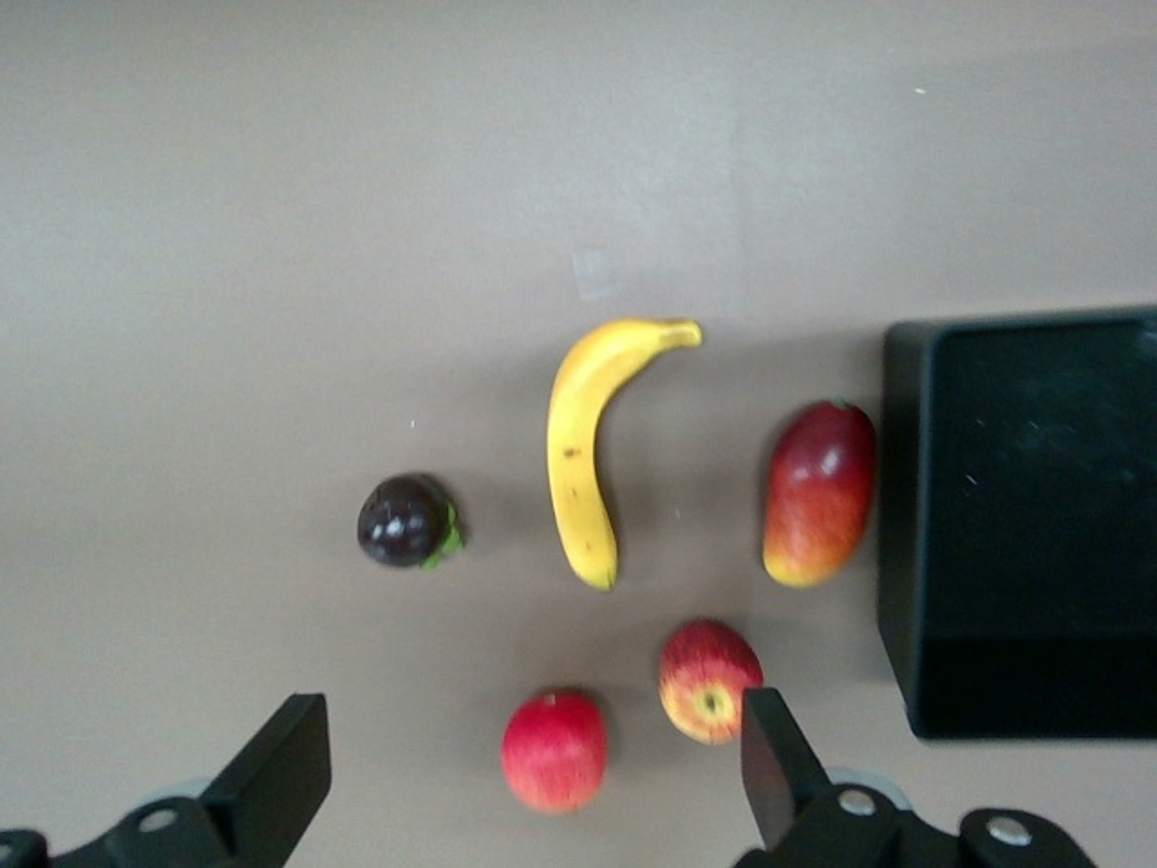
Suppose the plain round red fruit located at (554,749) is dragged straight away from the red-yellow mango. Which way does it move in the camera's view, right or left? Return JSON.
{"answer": "left"}

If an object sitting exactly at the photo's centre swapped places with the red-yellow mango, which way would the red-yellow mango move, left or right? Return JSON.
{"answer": "left"}

